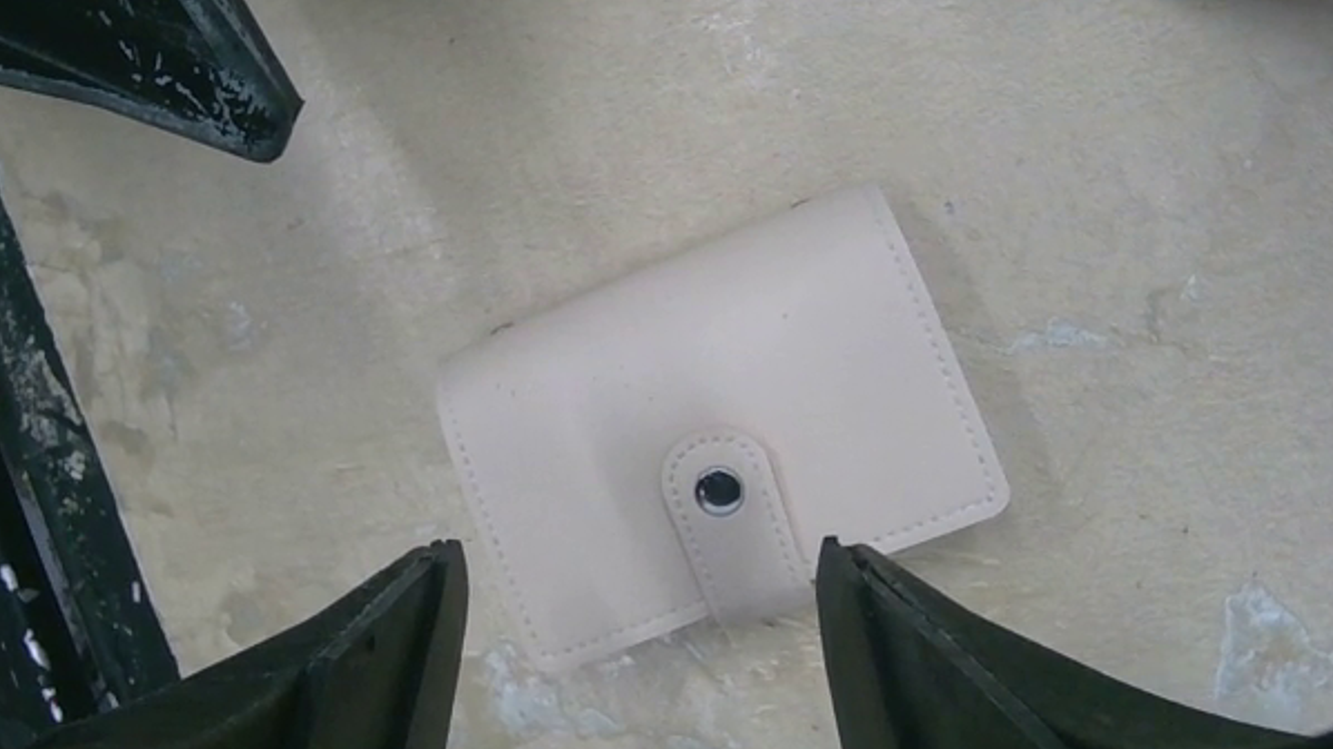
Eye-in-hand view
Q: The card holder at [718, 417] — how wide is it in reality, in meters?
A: 0.104
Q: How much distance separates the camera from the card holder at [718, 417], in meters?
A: 0.196
